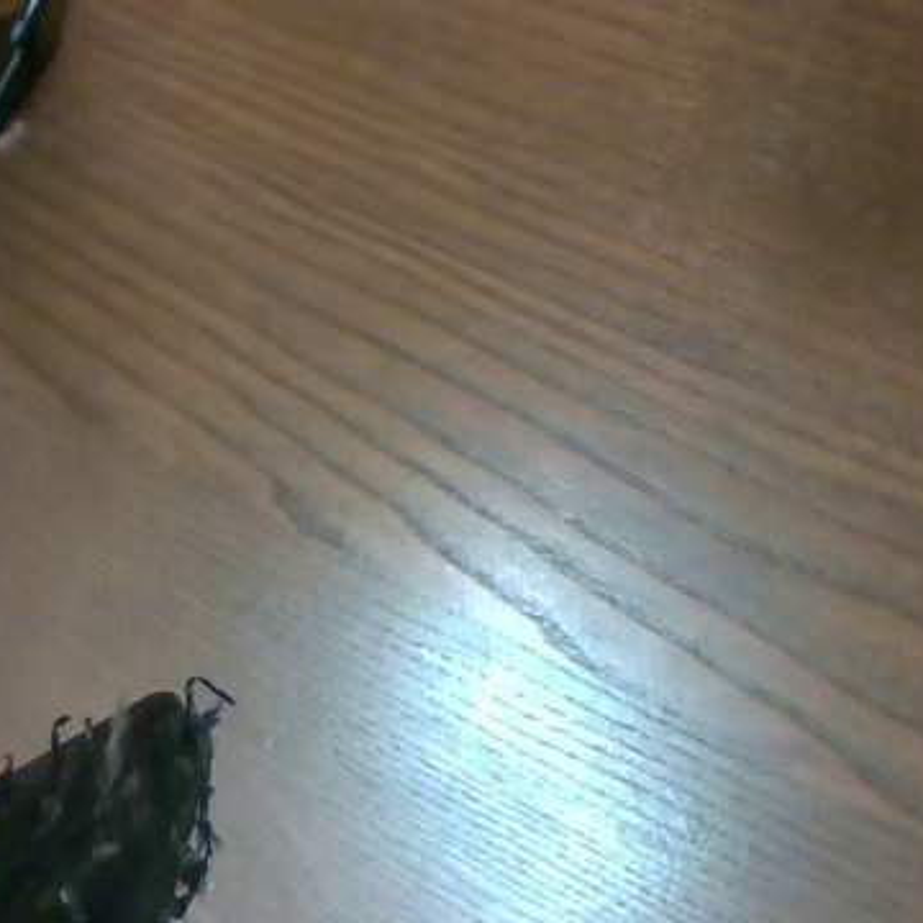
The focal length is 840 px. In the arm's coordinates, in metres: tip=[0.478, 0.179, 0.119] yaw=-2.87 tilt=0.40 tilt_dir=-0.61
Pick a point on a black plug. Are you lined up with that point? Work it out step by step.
Black plug: at (24, 39)
Where the gripper would land: (706, 537)
Error right in the image: about -0.201 m
Error up in the image: about 0.138 m
Image right, in the arm's axes = (cos(yaw), sin(yaw)) = (cos(-2.87), sin(-2.87)) = (-0.963, -0.268)
Image up, in the arm's axes = (-sin(yaw), cos(yaw)) = (0.268, -0.963)
Move = error right * image right + error up * image up = -0.201 * (-0.963, -0.268) + 0.138 * (0.268, -0.963) = (0.231, -0.079) m
Goal = tip + move = (0.478, 0.179) + (0.231, -0.079) = (0.709, 0.100) m
Distance to move = sqrt(0.231^2 + (-0.079)^2) = 0.244 m
Lined up (within 0.02 m)? 0.244 >= 0.02, so no
